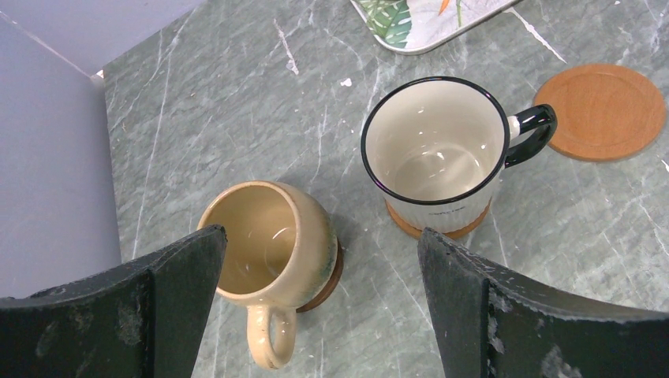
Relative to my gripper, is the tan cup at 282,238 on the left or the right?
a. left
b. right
a.

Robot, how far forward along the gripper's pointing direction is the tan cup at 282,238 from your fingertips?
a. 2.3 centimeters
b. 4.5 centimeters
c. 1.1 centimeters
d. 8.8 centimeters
d.

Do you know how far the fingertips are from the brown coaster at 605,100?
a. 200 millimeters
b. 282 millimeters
b.

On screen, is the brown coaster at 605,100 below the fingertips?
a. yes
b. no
b.

